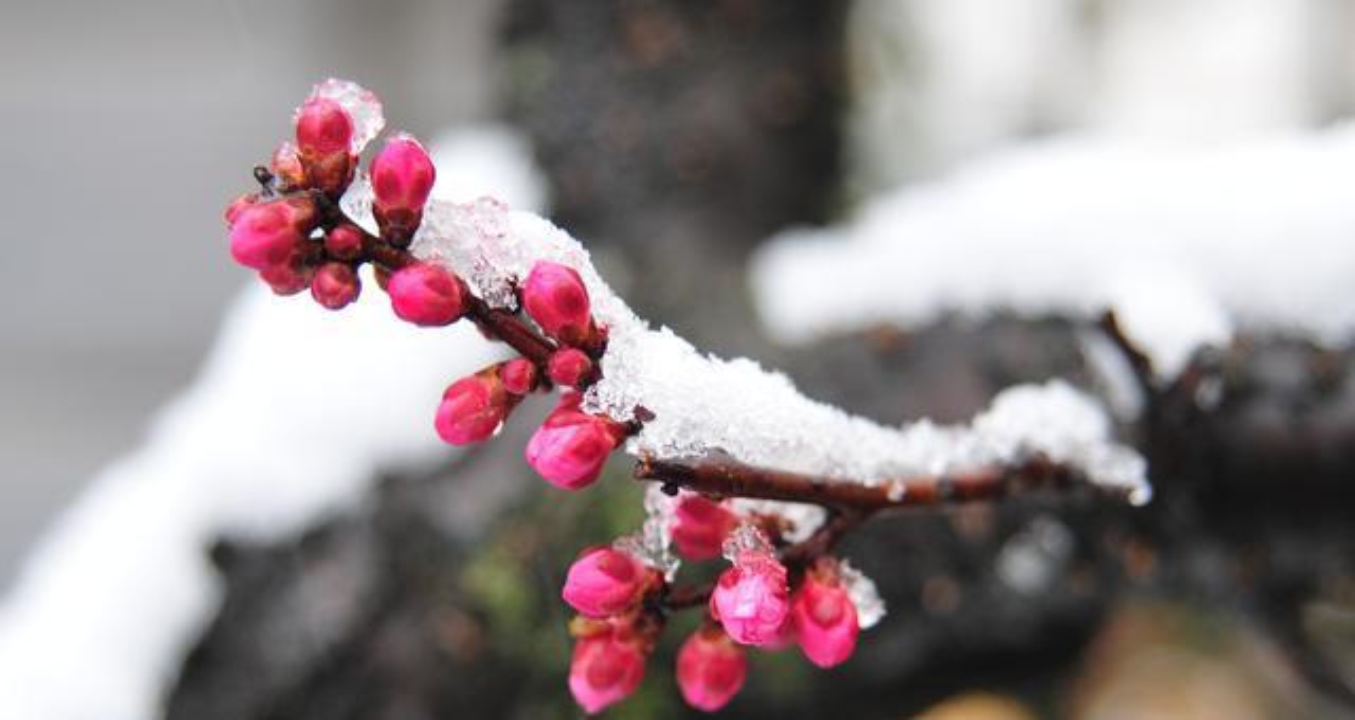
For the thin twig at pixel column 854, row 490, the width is 0.003 m.
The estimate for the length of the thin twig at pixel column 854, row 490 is 0.043 m.
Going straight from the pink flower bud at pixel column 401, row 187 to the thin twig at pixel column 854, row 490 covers 0.048 m.
